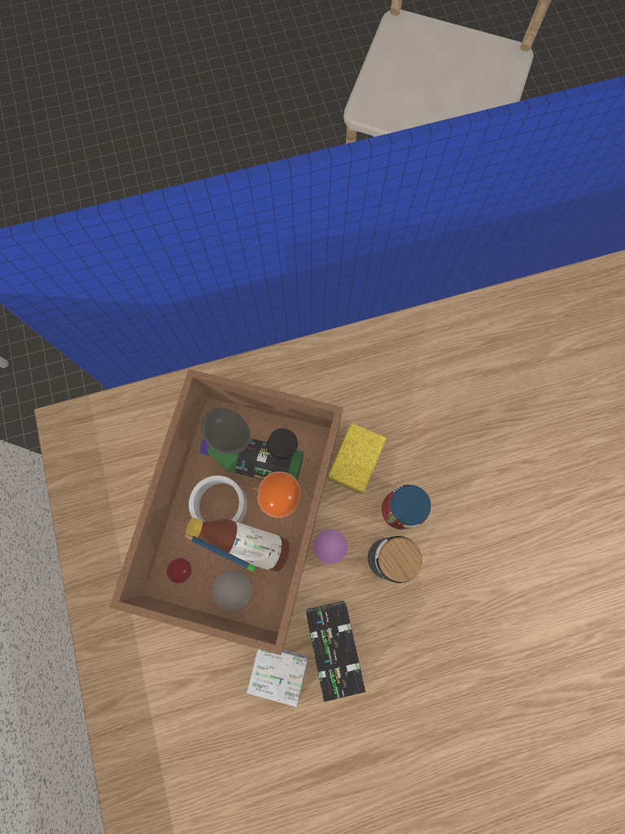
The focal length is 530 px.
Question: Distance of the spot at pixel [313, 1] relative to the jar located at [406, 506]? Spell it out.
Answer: Two hundred twenty-one centimetres

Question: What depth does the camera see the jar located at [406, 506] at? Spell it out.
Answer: Eighty-three centimetres

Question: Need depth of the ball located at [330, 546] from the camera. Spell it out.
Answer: Eighty-six centimetres

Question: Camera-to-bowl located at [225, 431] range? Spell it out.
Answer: Eighty-nine centimetres

